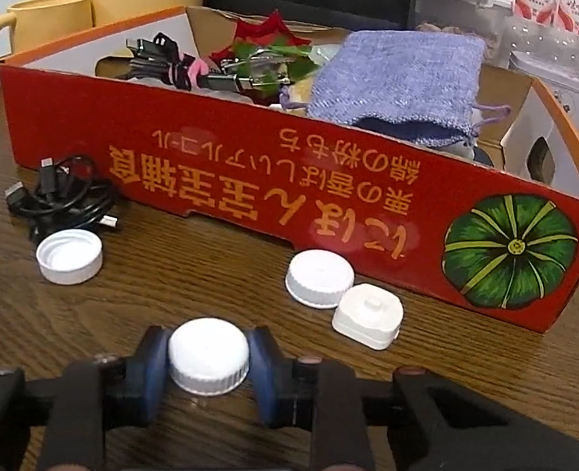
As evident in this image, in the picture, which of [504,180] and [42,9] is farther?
[42,9]

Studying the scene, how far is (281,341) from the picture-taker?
0.599 ft

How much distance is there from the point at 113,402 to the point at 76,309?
0.346 feet

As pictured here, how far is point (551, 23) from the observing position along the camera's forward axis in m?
0.490

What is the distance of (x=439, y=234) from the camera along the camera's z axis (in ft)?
0.634

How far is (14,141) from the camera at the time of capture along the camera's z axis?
25.5 cm

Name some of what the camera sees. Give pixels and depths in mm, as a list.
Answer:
- white bottle cap [209,355]: 141 mm

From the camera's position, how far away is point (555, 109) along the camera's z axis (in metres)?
0.271

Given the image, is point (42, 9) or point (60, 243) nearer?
point (60, 243)

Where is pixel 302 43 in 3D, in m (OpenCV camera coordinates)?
(0.011, -0.117, 0.274)

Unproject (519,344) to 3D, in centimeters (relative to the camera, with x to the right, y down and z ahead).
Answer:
(10.8, 4.9, 19.6)

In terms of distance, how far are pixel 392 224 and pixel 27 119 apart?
210 millimetres

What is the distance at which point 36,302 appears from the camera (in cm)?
17.8

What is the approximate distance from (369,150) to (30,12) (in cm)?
40.5

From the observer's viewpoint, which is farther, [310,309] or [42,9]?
[42,9]

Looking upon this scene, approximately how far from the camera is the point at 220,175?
21.5 cm

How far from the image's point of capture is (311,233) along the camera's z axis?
0.711 ft

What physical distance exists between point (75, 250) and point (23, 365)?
63 mm
